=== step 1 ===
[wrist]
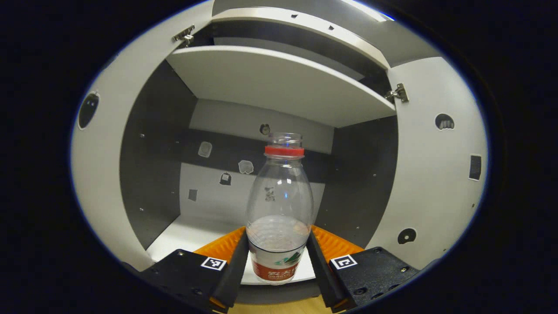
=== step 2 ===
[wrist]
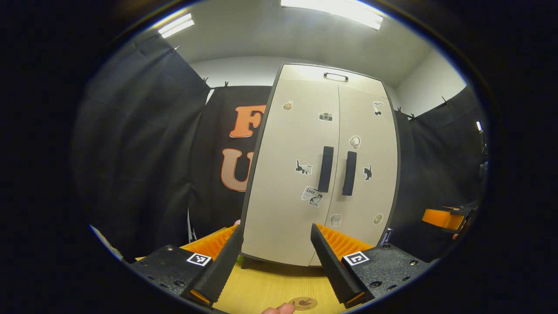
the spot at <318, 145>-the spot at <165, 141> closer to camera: The spot at <318, 145>
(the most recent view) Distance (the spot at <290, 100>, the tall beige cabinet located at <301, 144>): 19.8 cm
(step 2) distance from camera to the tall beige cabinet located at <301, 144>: 43.4 cm
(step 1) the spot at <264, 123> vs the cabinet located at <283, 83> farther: The spot at <264, 123>
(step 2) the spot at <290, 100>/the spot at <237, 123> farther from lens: The spot at <237, 123>
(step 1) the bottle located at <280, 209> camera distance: 8.9 cm
